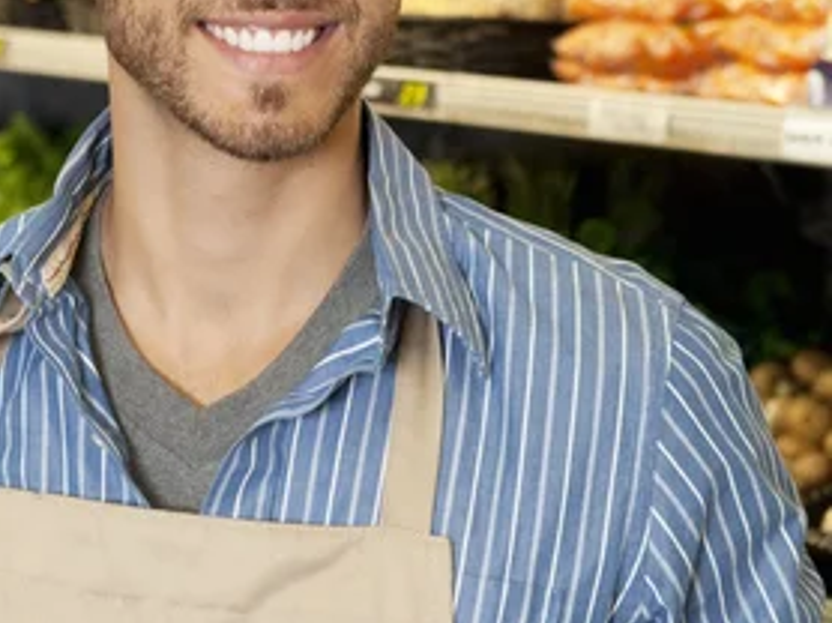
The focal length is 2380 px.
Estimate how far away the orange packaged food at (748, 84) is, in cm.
297.5
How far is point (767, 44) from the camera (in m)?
2.994
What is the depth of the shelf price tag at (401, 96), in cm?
322.1
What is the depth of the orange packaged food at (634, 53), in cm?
310.5
